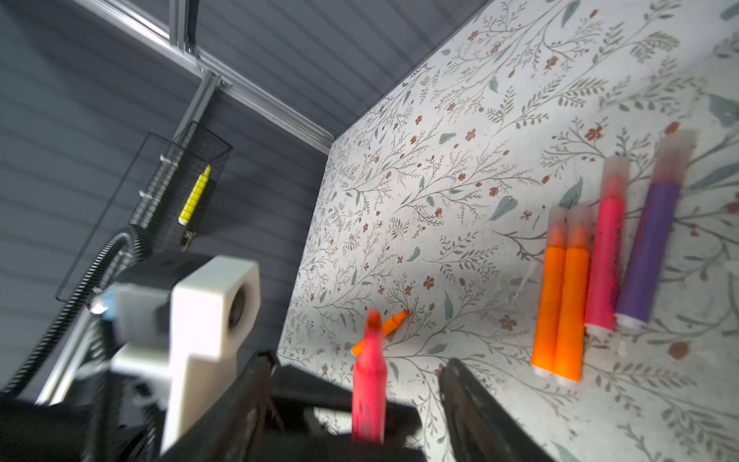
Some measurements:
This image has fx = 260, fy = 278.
If you average the pixel positions of the purple pen at <627, 318> and the pink pen at <370, 368>, is the result to the right or left of the purple pen at <627, 318>?
a) right b) left
Answer:
b
With a barrier placed midway between the purple pen at <627, 318> and the pink pen at <370, 368>, which side of it in the image, left or right, would the arm reach to grab the pink pen at <370, 368>?
a) right b) left
Answer:
b
Does the purple pen at <627, 318> miss out on being the less distant of it and the pink pen at <370, 368> from the lens?
a) no b) yes
Answer:
b
If the gripper traveled in a straight line from the camera to each object, which trip would be shorter, the purple pen at <627, 318> or the pink pen at <370, 368>?
a) the purple pen b) the pink pen
Answer:
b
